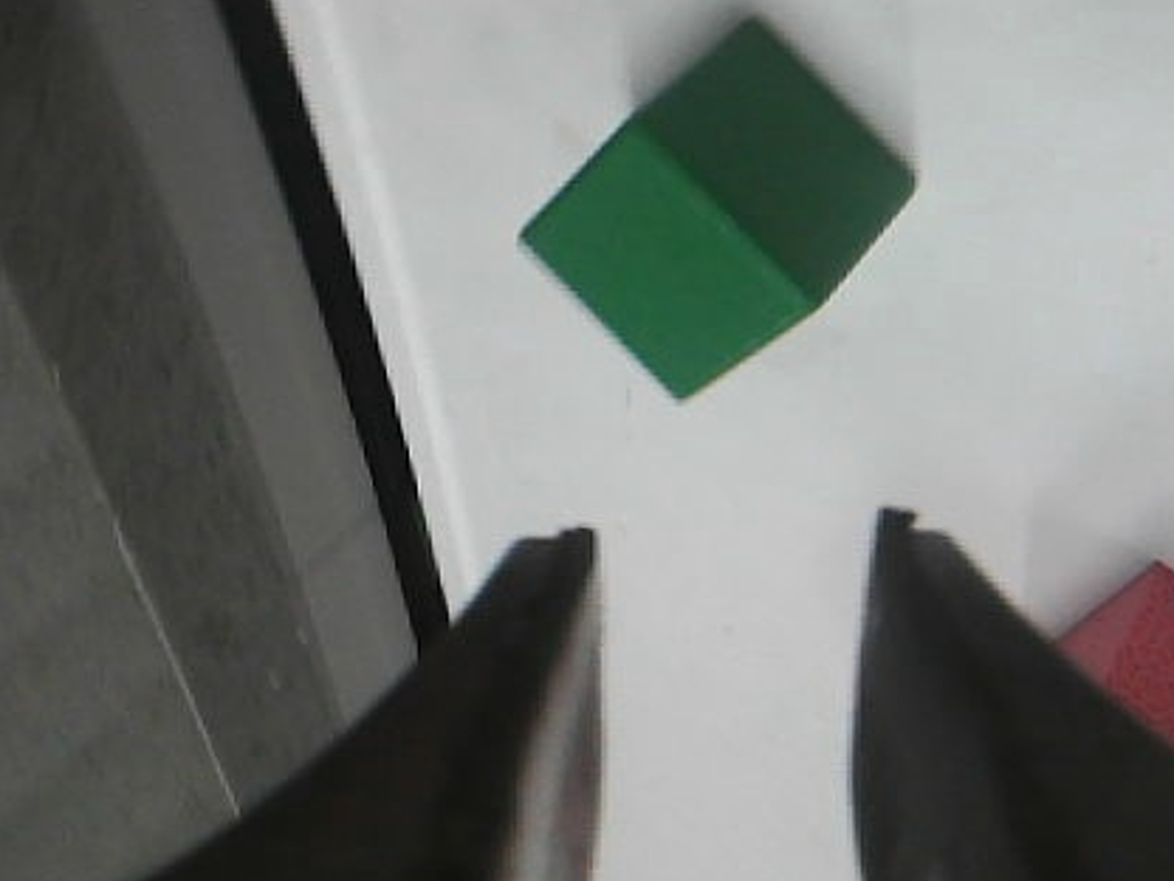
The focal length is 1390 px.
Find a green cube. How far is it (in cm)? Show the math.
Pixel: (737, 196)
Opposite edges: (609, 326), (836, 98)
Size in the image = √((836 − 609)² + (326 − 98)²) = 322 px
Physical size ≈ 6.1 cm
Distance = focal length × physical size ÷ size in the image = 1390 × 6.1 ÷ 322 = 26.3 cm
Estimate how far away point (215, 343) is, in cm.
34.8
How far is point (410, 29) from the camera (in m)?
0.322
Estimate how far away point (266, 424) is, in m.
0.371
